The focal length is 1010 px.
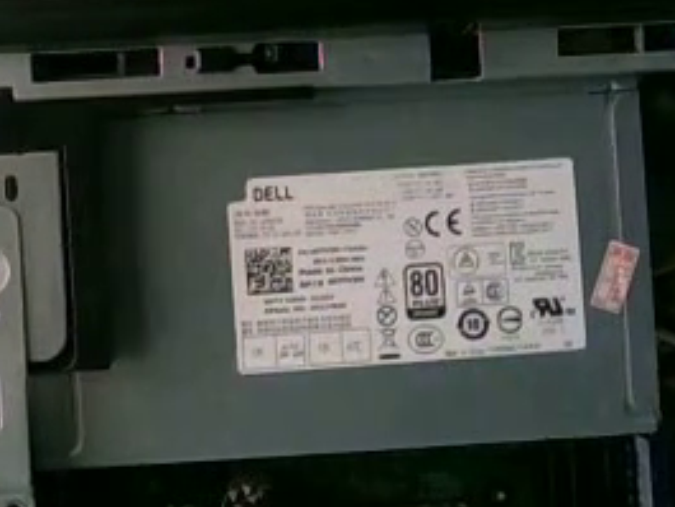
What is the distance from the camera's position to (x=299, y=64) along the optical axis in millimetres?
212

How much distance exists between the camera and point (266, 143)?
8.70 inches

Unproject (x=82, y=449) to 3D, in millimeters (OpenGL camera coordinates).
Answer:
(-55, -43, -217)

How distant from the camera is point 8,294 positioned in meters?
0.20

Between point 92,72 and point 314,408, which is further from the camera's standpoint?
point 314,408

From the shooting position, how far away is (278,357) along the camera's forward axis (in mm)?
225

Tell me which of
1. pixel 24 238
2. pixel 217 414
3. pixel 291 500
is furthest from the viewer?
pixel 291 500

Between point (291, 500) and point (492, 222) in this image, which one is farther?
point (291, 500)

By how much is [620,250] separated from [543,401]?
0.04 m

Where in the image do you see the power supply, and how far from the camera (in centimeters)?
(355, 299), 22.7 centimeters

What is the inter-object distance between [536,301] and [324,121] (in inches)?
2.42

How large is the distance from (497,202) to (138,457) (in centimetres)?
9.6

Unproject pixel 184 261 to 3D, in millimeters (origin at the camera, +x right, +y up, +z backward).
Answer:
(-33, -2, -219)

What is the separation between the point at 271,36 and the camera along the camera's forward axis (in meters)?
0.21

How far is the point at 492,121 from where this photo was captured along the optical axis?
0.23 meters

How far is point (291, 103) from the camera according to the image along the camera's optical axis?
0.726ft

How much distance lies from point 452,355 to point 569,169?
49 mm

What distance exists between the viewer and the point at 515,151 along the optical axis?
0.763 ft
